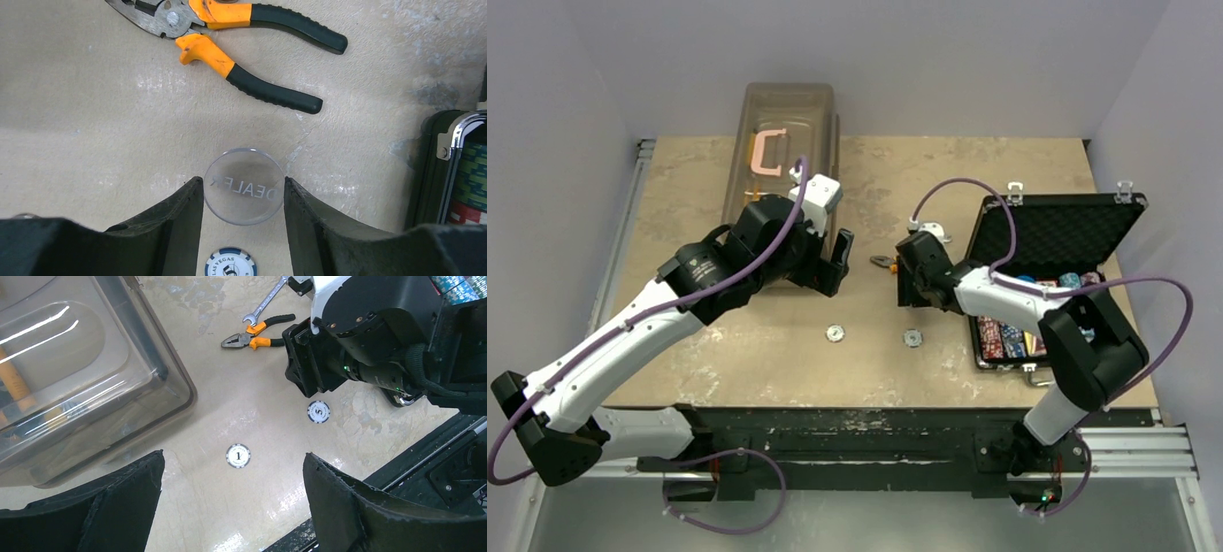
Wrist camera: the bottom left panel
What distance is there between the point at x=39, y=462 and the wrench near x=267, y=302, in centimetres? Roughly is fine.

40 cm.

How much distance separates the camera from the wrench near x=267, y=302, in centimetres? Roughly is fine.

45 cm.

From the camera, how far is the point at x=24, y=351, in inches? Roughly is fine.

8 in.

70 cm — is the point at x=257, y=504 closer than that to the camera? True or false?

True.

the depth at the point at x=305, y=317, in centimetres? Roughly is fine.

45 cm.

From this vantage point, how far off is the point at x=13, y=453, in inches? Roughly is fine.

8 in.

